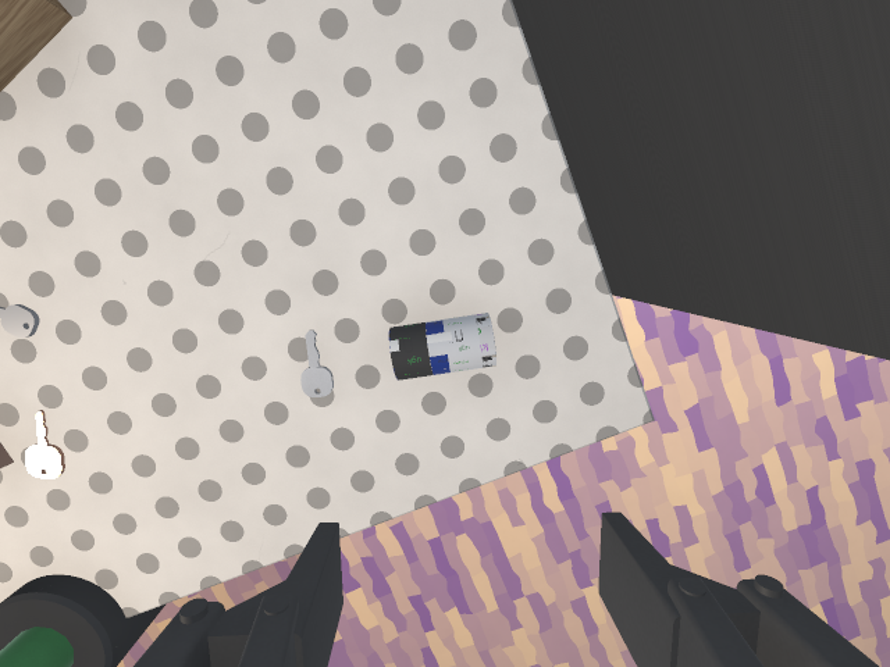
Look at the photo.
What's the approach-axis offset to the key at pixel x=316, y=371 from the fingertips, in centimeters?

Moving straight along its axis, the tool tip reaches the level of the key at pixel x=316, y=371 after 17.8 centimeters.

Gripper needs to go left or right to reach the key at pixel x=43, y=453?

Aligning the TCP with the key at pixel x=43, y=453 requires a shift to the left.

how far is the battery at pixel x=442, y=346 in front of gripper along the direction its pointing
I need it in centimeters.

Measured along the approach axis, the fingertips are short of the battery at pixel x=442, y=346 by 14.6 centimeters.

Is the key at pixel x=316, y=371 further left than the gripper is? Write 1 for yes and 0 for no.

1

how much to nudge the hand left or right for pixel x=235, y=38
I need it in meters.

Laterally, pixel x=235, y=38 lies away from the gripper tips by 0.121 meters left.

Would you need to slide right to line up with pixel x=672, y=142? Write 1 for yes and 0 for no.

1

